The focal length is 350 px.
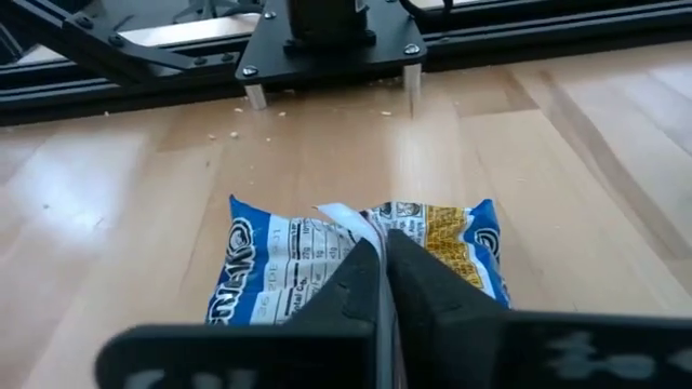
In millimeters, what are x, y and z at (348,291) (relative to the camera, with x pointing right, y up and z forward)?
(0, -19, 68)

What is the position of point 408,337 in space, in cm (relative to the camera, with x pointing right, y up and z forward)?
(1.4, -3.2, 7.9)

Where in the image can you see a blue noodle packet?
(306, 259)

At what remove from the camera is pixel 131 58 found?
0.874 feet

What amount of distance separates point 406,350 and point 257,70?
0.224 meters

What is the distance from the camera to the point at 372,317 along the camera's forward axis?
60 mm

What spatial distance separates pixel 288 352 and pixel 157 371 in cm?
1.4

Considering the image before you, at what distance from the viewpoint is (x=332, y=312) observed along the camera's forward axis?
0.061 metres

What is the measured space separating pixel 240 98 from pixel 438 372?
0.901 ft

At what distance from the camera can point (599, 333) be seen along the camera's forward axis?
3.5 cm

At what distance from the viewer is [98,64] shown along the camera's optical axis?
0.268 meters

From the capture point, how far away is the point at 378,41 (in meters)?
0.261

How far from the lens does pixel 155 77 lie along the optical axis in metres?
0.276

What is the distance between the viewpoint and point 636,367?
36 mm
